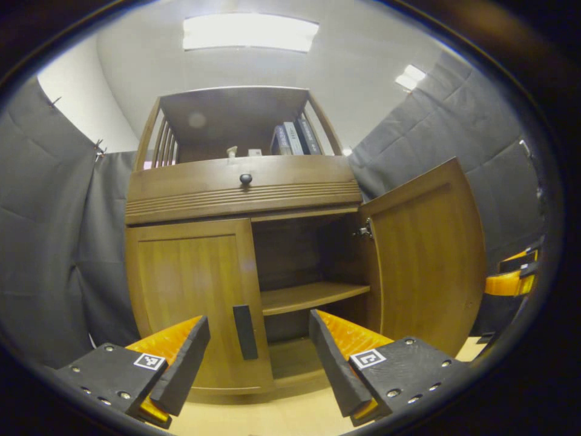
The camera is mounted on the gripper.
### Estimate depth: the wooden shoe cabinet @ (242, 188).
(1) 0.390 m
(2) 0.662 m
1

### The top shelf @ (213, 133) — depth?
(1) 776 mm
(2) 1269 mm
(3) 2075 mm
1

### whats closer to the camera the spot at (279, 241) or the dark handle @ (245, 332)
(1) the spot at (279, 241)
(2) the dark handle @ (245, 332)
2

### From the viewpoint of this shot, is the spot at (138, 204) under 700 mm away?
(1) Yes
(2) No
1

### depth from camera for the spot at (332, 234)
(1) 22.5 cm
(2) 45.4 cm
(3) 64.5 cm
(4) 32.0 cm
3

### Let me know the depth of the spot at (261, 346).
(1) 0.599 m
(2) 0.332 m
2

